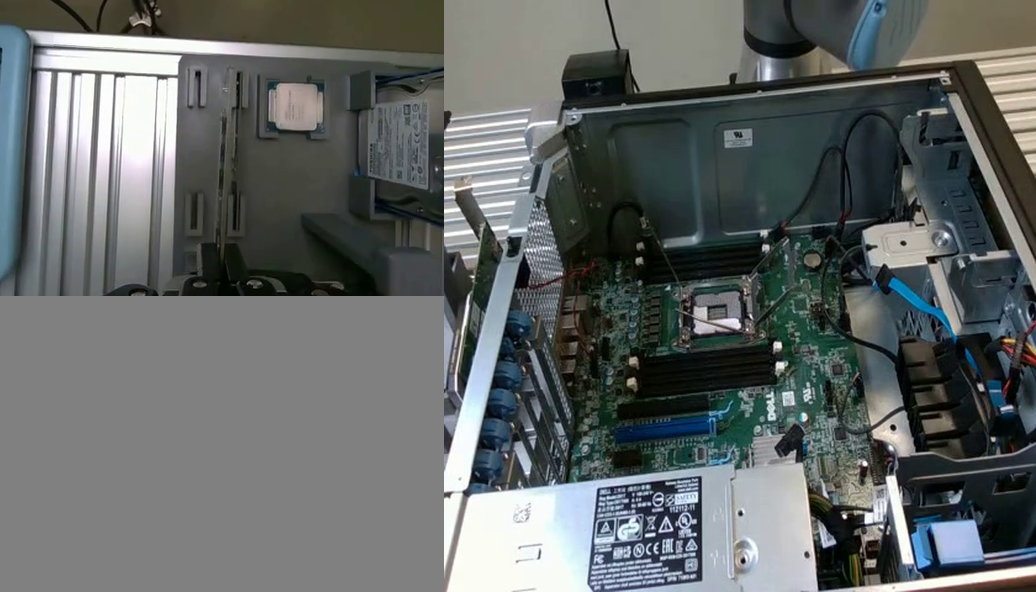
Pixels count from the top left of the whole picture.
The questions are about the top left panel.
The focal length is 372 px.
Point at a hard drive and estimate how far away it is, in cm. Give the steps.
Location: (425, 155)
Edges: (424, 74), (424, 218)
Apparent size = 218 − 74 = 144 px
Real size ≈ 10.1 cm
Distance = focal length × real size ÷ apparent size = 372 × 10.1 ÷ 144 = 26.1 cm
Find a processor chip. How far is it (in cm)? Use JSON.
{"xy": [294, 108], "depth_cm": 33.0}
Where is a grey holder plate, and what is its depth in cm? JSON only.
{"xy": [264, 183], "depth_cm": 33.8}
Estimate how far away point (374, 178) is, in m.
0.310
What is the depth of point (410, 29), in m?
1.259
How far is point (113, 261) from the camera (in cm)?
33.6
